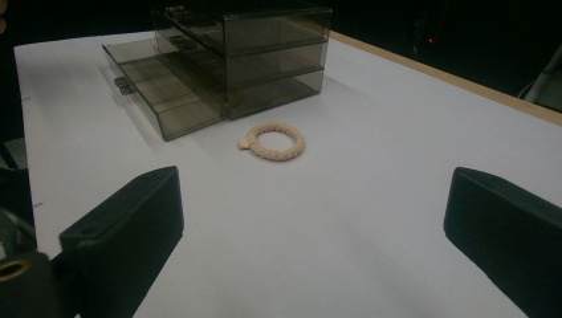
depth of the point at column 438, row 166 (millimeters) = 272
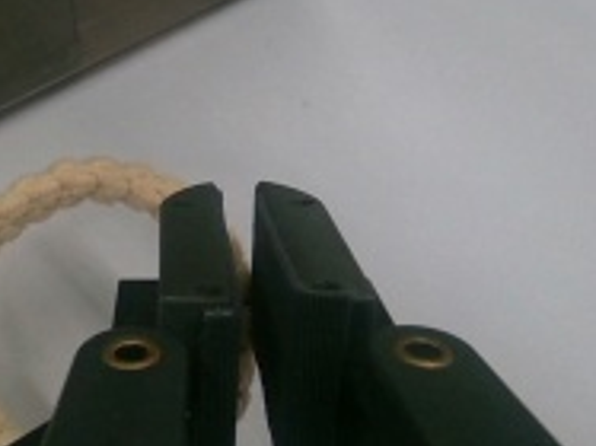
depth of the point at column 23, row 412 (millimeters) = 105
